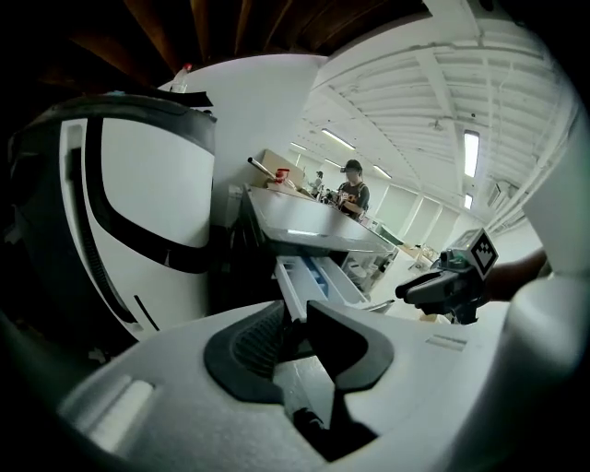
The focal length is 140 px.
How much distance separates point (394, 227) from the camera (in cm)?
488.5

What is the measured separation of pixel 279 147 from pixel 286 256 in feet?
5.398

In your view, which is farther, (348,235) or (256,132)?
(256,132)

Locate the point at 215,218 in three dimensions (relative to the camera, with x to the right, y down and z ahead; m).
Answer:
(-0.971, -0.189, 1.566)

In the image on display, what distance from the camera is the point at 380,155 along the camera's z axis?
3777 mm

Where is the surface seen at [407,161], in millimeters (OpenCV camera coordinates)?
(3331, -2128, 3192)

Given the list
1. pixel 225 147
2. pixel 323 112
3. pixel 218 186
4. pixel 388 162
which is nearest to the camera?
pixel 225 147

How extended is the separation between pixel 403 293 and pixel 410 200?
248.22 inches

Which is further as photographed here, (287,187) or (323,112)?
(323,112)

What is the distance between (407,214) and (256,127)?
5.865m

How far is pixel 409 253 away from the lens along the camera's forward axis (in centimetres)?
388.8

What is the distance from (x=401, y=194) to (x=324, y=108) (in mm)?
4439

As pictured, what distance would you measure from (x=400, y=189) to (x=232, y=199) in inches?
245.60

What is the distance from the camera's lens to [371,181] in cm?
544.5

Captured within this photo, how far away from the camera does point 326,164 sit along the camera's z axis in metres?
5.608

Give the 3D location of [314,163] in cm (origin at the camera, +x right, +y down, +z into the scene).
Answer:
(87.2, -301.7, 560.3)

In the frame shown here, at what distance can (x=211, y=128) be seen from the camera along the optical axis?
30.1cm

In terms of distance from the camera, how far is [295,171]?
1.661 metres

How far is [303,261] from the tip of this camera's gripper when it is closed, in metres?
0.183

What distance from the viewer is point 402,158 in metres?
3.139

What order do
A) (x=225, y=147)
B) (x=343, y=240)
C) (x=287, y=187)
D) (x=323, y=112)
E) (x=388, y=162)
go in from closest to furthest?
(x=343, y=240)
(x=287, y=187)
(x=225, y=147)
(x=323, y=112)
(x=388, y=162)

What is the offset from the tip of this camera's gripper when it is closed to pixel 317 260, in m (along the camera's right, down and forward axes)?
(0.045, 0.009, 0.203)

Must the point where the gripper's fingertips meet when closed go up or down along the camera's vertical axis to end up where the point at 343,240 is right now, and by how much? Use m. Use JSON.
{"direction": "up", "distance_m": 0.034}

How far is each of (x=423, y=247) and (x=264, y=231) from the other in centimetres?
605.3

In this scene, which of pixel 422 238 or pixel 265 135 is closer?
pixel 265 135

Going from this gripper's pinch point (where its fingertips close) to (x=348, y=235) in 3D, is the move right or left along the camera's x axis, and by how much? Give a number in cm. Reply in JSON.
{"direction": "right", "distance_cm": 17.2}

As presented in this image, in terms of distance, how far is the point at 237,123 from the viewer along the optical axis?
1.162m
